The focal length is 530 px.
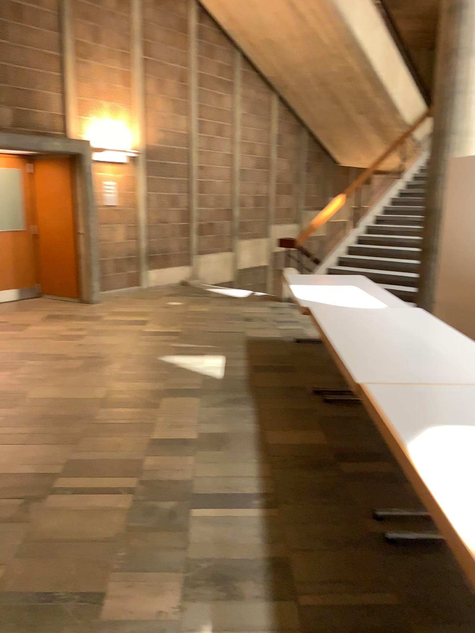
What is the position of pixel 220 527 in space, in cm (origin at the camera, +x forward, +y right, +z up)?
(251, -8, -103)

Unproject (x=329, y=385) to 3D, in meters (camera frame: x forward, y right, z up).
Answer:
(4.37, 0.77, -0.63)

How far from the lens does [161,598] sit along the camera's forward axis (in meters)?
2.06

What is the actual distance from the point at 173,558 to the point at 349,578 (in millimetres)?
747

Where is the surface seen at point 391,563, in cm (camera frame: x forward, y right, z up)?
(227, 67, -110)

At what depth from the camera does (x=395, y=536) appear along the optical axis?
2.44 metres

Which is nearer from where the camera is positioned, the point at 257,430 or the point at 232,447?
the point at 232,447

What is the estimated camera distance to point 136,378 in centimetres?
448

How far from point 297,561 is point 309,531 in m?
0.22

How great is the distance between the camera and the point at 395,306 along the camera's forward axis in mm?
4133

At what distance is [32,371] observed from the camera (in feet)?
15.1

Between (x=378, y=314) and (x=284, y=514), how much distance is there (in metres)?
1.71

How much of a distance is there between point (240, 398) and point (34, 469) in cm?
164

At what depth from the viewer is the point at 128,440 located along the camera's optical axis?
3.37 m

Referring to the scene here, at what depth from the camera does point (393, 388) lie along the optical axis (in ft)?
7.49

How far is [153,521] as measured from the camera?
253 cm

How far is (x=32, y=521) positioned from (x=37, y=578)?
0.41 m

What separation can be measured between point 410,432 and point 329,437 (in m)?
1.67

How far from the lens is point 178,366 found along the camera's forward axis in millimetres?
4812
